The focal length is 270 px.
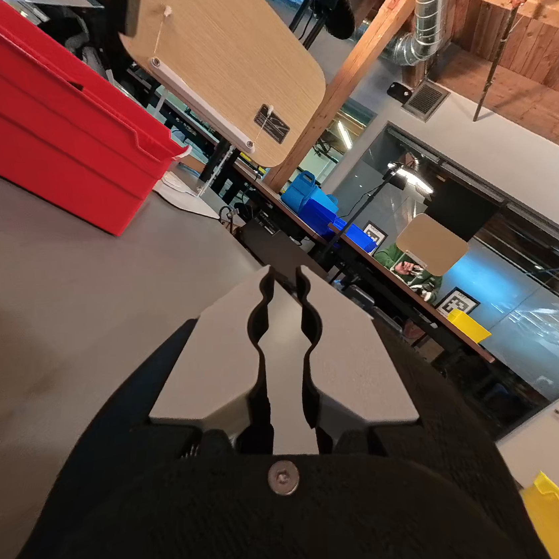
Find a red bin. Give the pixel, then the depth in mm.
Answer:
[53,145], 234 mm

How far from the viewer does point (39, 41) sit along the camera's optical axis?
0.343 meters

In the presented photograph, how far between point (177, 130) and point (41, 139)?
3.196 metres

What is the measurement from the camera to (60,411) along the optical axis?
0.131 meters

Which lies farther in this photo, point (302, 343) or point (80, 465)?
point (302, 343)

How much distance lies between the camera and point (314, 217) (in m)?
1.994

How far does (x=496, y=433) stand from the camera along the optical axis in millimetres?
3103

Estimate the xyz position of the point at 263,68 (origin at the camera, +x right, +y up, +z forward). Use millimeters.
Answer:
(-30, 405, 539)

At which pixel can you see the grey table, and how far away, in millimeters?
[70, 300], 188 millimeters

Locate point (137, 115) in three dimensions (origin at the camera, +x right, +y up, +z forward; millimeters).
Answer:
(-201, 232, 399)

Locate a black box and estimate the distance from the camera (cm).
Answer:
[267, 241], 68.6 cm

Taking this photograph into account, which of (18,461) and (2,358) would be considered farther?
(2,358)

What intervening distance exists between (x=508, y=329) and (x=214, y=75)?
3.993 m

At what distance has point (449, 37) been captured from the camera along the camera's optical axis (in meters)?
3.329

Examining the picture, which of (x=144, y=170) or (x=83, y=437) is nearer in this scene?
(x=83, y=437)

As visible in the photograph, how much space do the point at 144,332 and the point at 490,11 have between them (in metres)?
4.391

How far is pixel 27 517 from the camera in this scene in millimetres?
98

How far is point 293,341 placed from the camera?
36.7 centimetres

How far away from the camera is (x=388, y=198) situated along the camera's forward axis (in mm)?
3841

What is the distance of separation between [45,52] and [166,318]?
0.379 m

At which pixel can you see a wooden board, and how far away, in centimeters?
(226, 58), 51.4 centimeters
